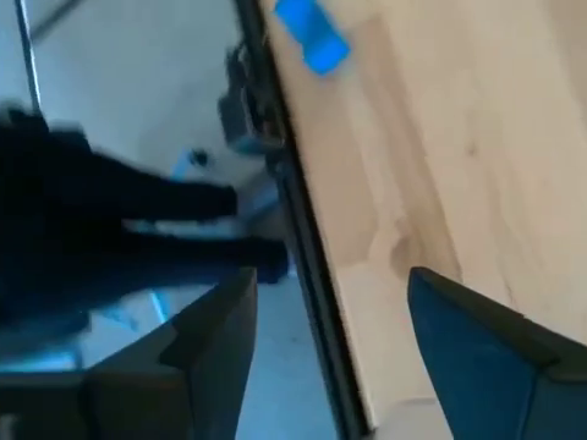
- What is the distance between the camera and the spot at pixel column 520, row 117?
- 26.0 cm
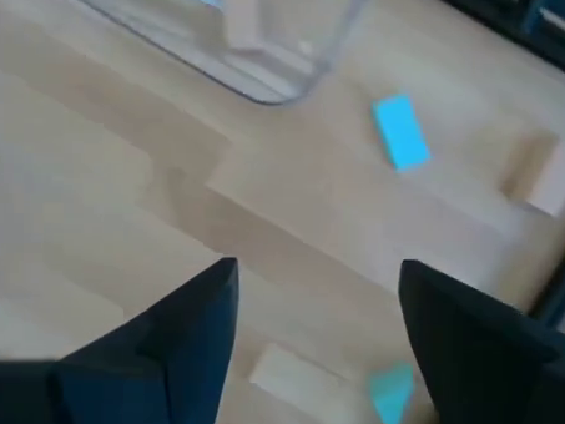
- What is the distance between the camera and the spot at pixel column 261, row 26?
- 35.9 cm
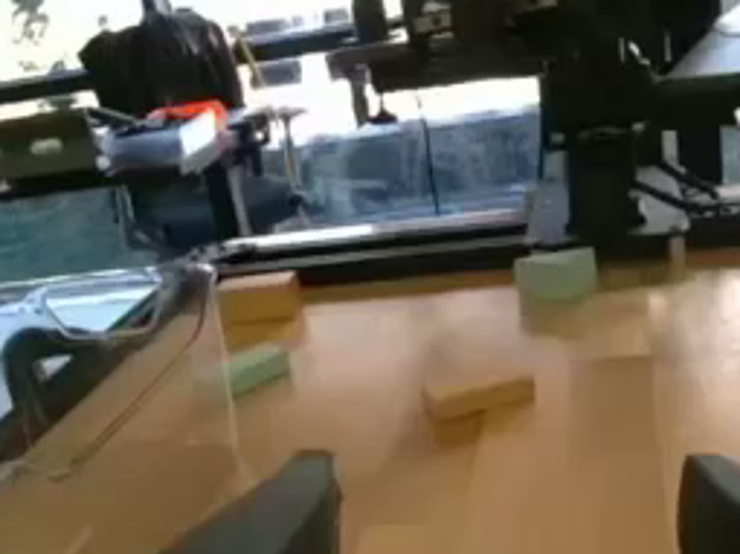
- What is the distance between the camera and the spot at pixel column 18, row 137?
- 191.7 cm
